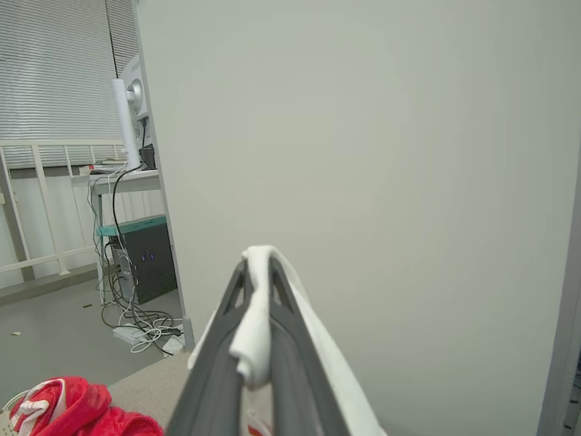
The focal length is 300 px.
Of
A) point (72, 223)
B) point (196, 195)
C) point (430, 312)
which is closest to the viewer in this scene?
point (430, 312)

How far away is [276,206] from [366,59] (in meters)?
0.32

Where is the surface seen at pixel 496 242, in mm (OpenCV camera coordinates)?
(295, 35, 460)

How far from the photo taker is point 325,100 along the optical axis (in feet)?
1.78

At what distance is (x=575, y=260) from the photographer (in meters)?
0.42

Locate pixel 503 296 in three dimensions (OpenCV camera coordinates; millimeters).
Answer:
(310, 115, 469)

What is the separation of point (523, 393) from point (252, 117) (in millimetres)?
650

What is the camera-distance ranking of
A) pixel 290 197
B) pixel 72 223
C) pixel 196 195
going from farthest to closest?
1. pixel 72 223
2. pixel 196 195
3. pixel 290 197

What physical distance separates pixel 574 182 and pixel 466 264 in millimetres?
170

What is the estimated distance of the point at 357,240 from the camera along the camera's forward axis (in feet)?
1.89

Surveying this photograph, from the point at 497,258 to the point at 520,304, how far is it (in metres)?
0.07

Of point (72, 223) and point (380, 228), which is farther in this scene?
point (72, 223)

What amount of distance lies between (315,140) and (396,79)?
0.17 meters

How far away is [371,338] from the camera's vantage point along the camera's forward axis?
0.59 meters

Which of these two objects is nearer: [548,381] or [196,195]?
[548,381]

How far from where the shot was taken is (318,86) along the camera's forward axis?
543 mm

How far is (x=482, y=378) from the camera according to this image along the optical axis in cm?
49.5

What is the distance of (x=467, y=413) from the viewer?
51.2 cm

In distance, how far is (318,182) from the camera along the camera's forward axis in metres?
0.60

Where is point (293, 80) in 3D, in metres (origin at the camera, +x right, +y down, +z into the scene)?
(0.004, -0.258, 0.560)

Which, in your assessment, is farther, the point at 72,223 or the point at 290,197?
the point at 72,223

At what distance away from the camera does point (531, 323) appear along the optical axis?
17.87 inches

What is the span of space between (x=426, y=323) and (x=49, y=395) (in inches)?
22.71
